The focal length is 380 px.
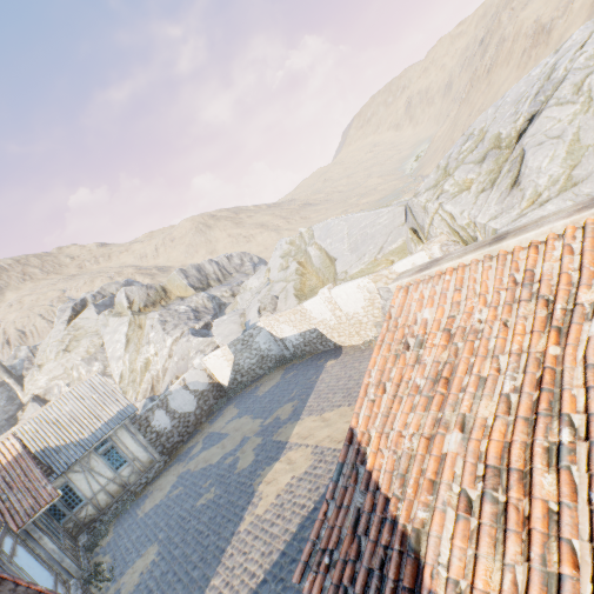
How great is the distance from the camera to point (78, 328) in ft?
162

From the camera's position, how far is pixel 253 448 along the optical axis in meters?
15.4

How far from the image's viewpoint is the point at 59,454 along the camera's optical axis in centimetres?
1868

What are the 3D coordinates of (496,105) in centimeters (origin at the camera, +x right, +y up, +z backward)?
(819, 778, -1556)

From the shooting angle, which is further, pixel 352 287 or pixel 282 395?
pixel 282 395

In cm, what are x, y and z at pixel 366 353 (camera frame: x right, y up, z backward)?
(316, -259, -1679)

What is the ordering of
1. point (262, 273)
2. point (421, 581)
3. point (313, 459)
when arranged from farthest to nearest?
point (262, 273), point (313, 459), point (421, 581)

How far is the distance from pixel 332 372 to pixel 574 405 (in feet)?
48.5

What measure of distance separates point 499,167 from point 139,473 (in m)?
21.9

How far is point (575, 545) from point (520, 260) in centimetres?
294

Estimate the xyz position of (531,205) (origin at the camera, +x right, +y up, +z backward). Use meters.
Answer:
(6.55, 2.53, -10.45)

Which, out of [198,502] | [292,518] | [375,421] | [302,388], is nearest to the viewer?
[375,421]

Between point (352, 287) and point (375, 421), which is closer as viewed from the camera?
point (375, 421)

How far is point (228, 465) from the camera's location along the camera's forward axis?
15.5 meters

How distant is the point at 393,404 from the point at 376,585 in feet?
6.11

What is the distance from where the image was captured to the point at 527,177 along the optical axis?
35.9 feet

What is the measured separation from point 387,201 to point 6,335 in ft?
260

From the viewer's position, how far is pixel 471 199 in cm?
1273

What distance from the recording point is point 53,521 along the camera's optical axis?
16502 millimetres

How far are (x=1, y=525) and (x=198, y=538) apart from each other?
6172 mm

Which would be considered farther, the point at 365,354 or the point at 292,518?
the point at 365,354

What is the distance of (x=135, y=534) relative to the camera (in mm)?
15214

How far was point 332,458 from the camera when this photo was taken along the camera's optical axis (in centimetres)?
1123
